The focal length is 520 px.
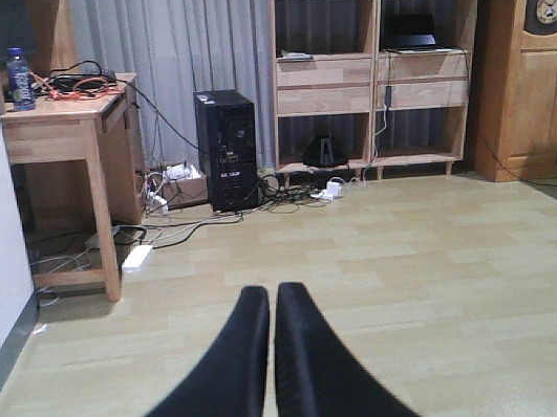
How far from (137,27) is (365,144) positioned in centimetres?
156.4

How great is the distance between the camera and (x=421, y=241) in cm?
241.7

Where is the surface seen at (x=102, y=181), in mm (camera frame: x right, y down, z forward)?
(-623, -95, 1834)

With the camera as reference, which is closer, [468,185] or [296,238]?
[296,238]

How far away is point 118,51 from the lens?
3154 millimetres

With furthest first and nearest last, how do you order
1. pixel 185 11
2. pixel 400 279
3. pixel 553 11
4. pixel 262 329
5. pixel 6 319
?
pixel 185 11
pixel 553 11
pixel 400 279
pixel 6 319
pixel 262 329

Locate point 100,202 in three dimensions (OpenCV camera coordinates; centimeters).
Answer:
(-63.2, -2.1, 184.1)

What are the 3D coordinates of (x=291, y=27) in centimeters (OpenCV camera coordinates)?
(7.8, -111.6, 317.4)

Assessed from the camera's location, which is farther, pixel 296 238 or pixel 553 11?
pixel 553 11

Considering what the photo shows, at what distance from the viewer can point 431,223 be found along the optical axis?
2618 millimetres

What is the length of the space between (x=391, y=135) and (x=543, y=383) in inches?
88.05

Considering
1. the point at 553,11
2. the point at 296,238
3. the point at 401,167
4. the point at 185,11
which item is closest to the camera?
the point at 296,238

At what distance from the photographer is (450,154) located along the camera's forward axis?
335.3 centimetres

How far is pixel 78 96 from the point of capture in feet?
6.466

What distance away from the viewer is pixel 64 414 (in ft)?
4.707

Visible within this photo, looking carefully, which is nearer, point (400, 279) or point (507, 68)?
point (400, 279)

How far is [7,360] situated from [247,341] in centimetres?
175.2

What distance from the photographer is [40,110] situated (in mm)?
1771

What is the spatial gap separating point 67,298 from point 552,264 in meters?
1.947

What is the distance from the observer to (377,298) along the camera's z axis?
1.965 metres

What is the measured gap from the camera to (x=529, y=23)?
2848 millimetres

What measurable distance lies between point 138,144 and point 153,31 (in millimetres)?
813

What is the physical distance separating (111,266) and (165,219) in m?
0.829
